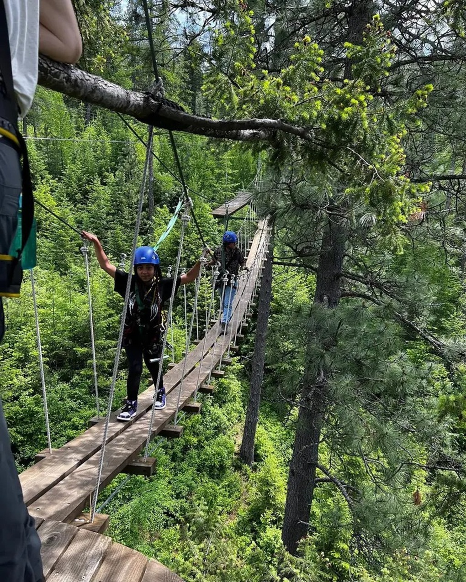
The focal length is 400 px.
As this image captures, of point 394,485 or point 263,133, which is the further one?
point 394,485

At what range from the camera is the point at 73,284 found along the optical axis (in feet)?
19.6

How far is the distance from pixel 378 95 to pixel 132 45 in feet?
5.36

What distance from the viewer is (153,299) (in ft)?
6.69

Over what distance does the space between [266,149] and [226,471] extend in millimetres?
4581

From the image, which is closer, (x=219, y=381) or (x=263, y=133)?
(x=263, y=133)

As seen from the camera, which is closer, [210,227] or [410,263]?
[410,263]

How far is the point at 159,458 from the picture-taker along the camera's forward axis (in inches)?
189

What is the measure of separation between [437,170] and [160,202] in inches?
270

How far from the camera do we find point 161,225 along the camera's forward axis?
7551 mm

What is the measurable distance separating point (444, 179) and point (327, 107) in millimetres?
1659

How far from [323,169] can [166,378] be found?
5.40ft

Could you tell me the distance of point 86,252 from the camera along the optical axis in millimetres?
1913

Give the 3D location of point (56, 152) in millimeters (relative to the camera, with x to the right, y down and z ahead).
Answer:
(-4139, -3253, 9391)

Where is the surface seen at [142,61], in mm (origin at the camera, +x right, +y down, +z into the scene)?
(-630, -1602, 2791)

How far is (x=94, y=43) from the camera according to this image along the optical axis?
249 cm

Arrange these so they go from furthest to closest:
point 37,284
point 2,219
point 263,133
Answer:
point 37,284 > point 263,133 > point 2,219

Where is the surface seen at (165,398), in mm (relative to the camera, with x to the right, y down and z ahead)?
(-373, 593, 2199)

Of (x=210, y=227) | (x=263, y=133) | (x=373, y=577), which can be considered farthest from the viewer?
(x=210, y=227)

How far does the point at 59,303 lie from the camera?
531 centimetres

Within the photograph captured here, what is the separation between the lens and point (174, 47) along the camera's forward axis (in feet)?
8.19

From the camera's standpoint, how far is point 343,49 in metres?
3.26

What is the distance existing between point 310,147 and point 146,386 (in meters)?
3.97
